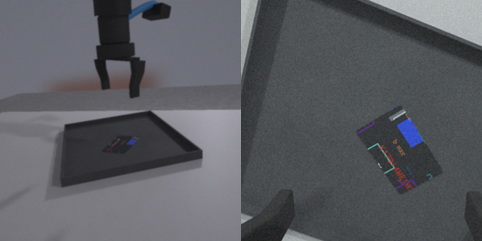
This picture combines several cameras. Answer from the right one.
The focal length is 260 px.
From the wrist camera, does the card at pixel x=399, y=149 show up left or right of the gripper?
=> Right, I think.
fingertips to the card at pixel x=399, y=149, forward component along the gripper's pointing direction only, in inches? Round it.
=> Still 4 in.
